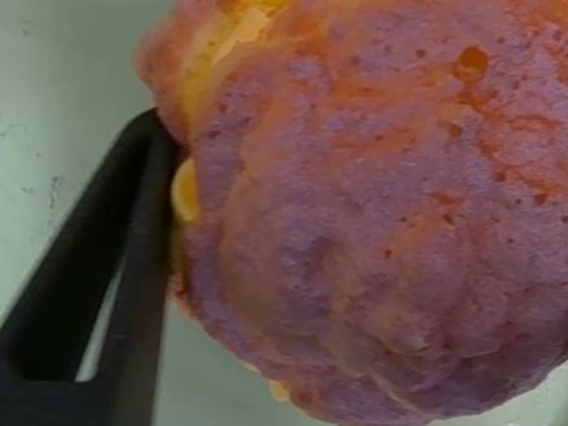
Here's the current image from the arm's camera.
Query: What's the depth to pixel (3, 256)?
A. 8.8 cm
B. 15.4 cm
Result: B
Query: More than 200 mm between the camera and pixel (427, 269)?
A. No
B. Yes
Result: A
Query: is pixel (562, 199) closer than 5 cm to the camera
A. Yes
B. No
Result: B
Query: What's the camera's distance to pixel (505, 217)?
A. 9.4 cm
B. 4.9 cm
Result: A
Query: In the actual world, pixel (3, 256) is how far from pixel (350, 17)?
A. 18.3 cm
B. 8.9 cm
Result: B
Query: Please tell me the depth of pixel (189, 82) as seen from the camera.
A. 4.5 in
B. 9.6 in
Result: A
